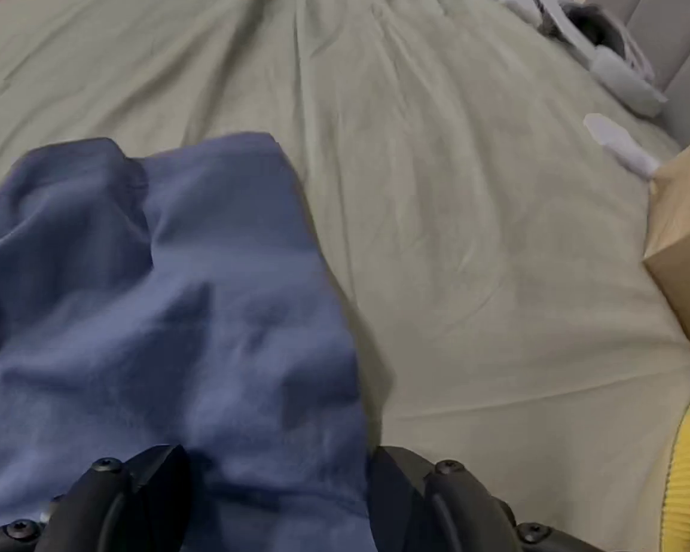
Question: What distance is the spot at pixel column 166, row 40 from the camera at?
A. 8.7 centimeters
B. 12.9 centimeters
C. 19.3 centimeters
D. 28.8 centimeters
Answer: C

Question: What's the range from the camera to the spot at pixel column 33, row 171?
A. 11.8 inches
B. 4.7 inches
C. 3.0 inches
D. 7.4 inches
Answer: B

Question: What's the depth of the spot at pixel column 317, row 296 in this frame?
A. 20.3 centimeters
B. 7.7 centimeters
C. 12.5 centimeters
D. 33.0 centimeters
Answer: C

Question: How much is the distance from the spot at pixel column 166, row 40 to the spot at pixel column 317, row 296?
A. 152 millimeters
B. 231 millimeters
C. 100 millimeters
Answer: B

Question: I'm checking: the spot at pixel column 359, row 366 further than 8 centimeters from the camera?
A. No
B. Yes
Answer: B

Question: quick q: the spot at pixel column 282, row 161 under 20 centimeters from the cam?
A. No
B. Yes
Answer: B

